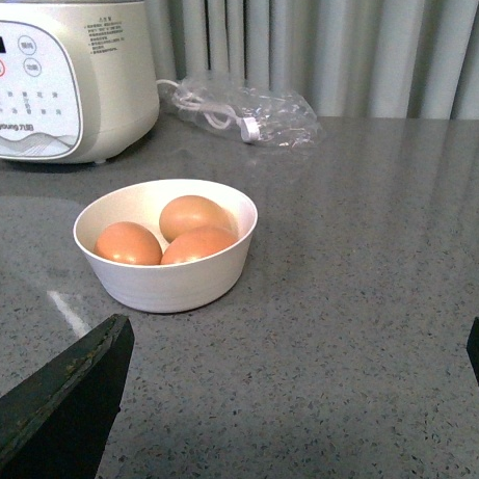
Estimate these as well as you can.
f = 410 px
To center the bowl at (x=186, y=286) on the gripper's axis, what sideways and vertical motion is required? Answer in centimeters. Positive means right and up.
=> -5.1, -7.7
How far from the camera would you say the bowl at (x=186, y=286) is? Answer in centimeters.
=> 24.1
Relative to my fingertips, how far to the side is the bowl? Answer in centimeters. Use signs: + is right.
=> -5.1
